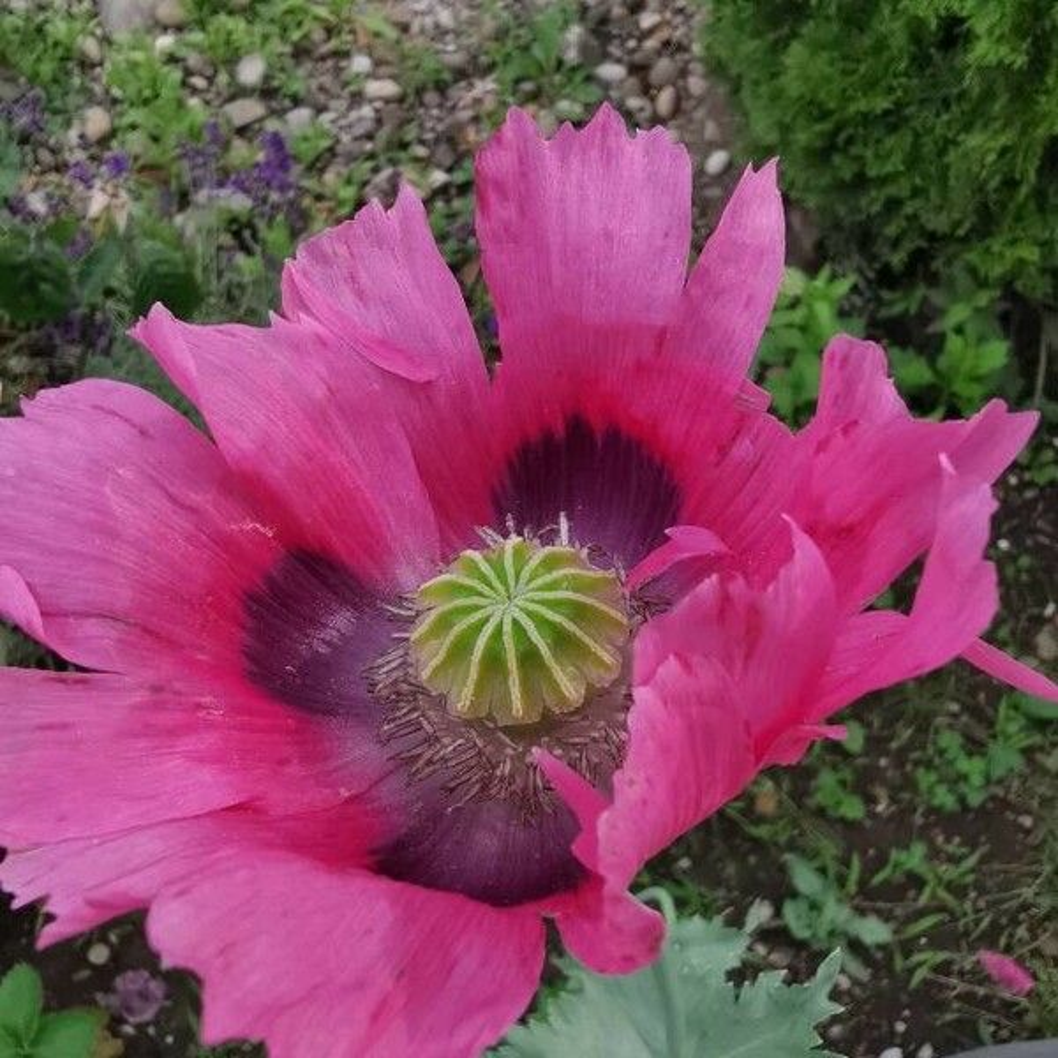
What's the grasp width for the weed at (829,910)?
Answer:
approximately 3.8cm
Depth estimate for the weed at (829,910), please.
Answer:
approximately 77.2cm
